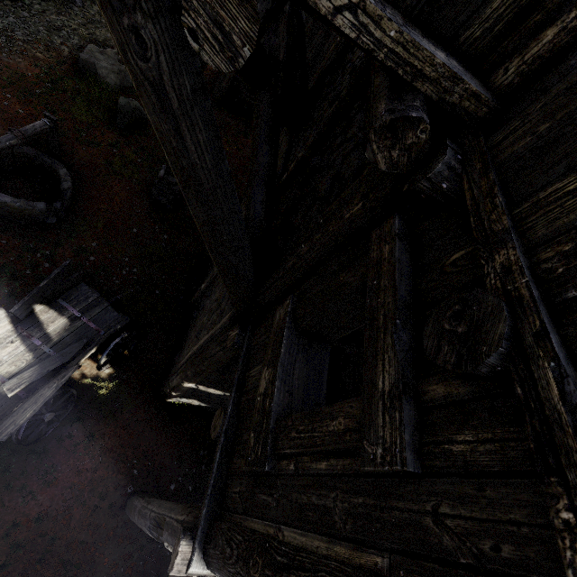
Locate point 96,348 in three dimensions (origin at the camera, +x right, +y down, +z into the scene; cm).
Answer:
(-434, 135, 651)

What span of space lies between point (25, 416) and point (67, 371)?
2.93ft

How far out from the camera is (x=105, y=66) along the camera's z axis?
1010 cm

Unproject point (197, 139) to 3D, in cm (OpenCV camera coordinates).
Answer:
(-61, -100, 193)

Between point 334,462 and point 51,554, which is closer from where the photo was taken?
point 334,462

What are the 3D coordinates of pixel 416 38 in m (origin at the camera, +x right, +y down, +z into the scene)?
(0.57, -1.11, 1.27)

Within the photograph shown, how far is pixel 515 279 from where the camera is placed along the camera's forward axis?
3.26ft

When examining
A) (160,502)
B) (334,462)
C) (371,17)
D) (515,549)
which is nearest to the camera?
(515,549)

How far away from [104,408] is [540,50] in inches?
335

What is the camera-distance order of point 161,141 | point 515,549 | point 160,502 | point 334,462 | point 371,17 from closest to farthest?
point 515,549 → point 371,17 → point 334,462 → point 161,141 → point 160,502

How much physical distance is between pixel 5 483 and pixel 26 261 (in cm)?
486

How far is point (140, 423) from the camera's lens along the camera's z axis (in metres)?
6.94

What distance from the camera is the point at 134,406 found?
7031 millimetres

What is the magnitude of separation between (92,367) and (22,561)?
11.5ft

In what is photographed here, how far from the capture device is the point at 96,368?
23.0 ft

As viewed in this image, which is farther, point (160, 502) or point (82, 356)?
point (82, 356)

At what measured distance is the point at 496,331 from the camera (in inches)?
37.3

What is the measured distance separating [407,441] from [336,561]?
670 millimetres

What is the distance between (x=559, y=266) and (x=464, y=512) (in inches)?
34.4

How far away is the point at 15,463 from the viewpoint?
225 inches

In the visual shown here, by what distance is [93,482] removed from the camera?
6094 millimetres

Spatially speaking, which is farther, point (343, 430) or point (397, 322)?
point (343, 430)

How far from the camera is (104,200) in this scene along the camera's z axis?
8.75m
